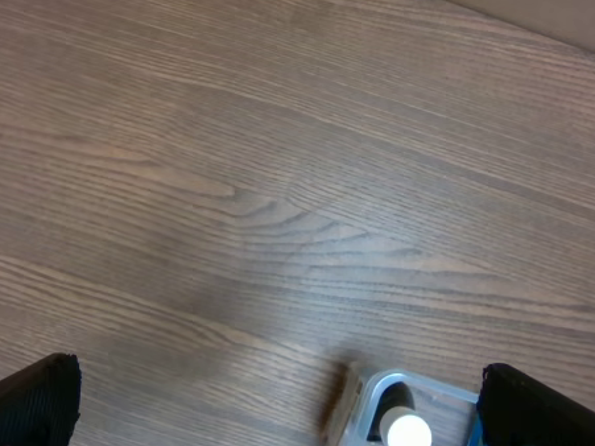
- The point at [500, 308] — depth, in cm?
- 41.9 cm.
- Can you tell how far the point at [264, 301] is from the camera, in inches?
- 15.5 in.
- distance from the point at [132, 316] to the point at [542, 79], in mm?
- 469 mm.
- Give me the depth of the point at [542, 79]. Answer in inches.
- 17.8 in.
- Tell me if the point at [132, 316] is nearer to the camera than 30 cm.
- No.
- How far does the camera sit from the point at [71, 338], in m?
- 0.368 m.
